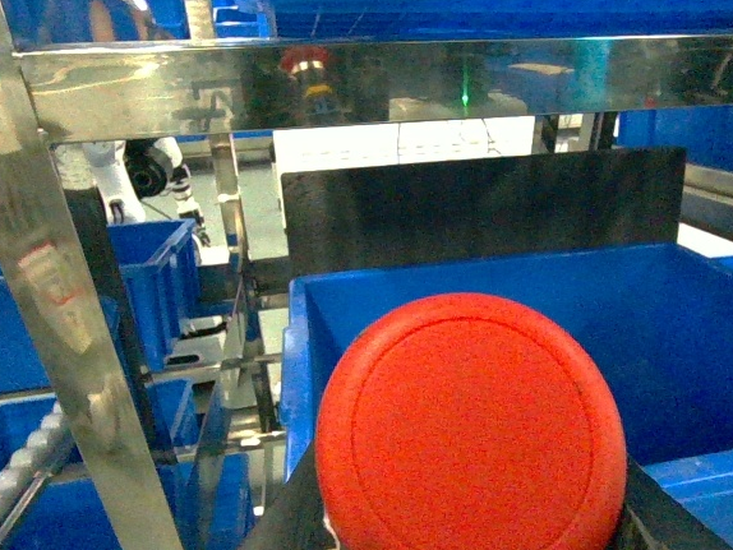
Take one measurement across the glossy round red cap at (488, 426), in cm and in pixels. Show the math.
Physical size ≈ 3.9 cm
Edges: (318, 426), (619, 426)
Size in the image = 619 - 318 = 301 px
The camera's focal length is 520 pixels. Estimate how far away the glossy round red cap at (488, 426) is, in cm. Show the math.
Depth = focal length * physical size / size in the image = 520 * 3.9 / 301 = 6.7 cm
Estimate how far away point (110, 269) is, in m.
0.262
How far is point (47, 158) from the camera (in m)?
0.216
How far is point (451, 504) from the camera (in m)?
0.063
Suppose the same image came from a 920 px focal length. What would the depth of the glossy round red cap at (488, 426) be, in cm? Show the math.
Depth = focal length * physical size / size in the image = 920 * 3.9 / 301 = 11.9 cm
